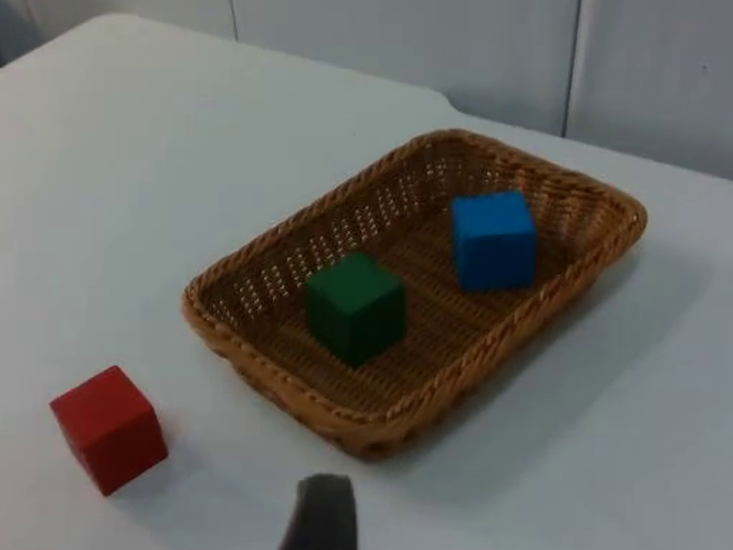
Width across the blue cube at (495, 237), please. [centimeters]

I'd estimate 5.5 centimeters.

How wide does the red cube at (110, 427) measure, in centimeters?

5.3 centimeters wide.

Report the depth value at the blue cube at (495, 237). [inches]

About 23.6 inches from the camera.

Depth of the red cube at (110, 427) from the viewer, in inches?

The depth is 20.6 inches.

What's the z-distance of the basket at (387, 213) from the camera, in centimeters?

Looks like 68.3 centimeters.

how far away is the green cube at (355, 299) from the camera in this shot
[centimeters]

It's 56.3 centimeters away.

